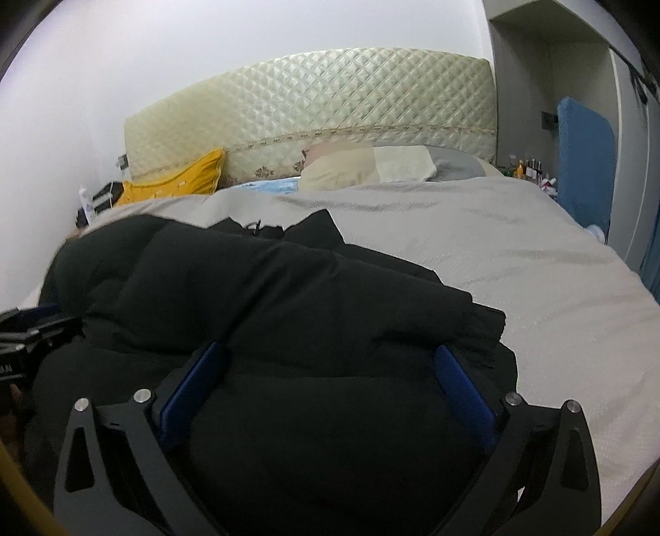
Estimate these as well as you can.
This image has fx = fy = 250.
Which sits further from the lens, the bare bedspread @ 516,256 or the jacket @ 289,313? the bare bedspread
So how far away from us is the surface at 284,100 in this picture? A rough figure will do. 82 cm
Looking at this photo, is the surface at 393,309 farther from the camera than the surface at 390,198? nope
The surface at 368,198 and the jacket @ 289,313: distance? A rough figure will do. 46 cm
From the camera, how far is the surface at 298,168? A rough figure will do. 95 cm
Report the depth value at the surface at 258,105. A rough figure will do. 83 cm
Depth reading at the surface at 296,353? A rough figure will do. 11 cm
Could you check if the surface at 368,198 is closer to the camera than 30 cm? nope
